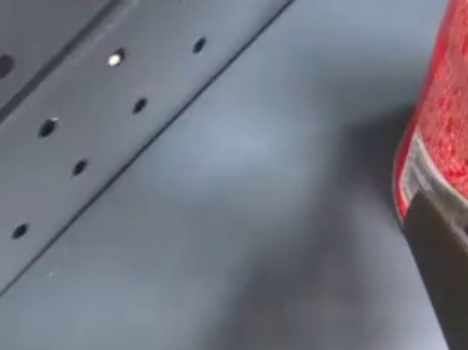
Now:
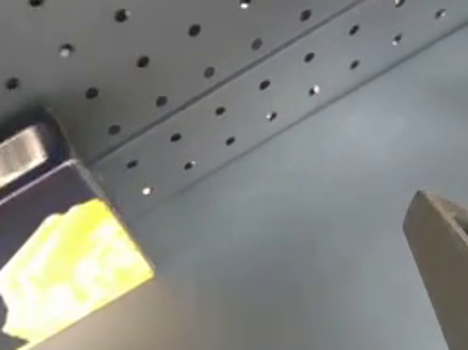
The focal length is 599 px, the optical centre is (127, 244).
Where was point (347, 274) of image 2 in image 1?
out of view
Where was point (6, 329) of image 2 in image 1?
out of view
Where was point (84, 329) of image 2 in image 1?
out of view
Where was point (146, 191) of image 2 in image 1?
out of view
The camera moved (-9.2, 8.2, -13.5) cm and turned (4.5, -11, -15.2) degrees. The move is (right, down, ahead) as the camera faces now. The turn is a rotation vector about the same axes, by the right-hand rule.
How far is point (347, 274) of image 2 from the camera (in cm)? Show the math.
Match in image 1: out of view, so can't triangulate
Depth ≈ 27.0 cm
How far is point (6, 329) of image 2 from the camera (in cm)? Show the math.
Match in image 1: out of view, so can't triangulate
Depth ≈ 28.2 cm
